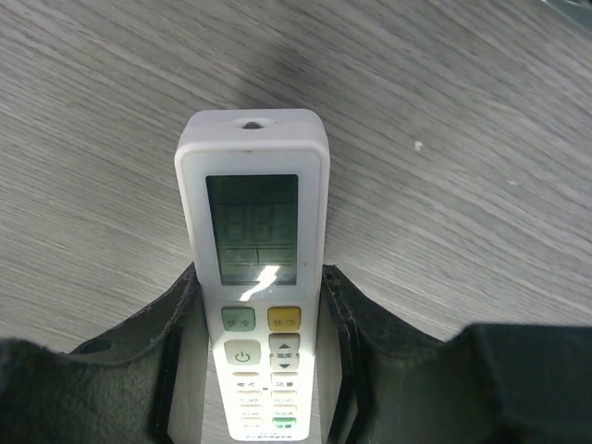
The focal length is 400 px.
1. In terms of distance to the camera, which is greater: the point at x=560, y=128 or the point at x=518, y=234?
The point at x=518, y=234.
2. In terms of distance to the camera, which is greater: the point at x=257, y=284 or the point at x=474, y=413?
The point at x=257, y=284.
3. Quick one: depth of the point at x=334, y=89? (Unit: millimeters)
121 mm.
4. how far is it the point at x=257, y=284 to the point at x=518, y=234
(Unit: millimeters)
102 mm.
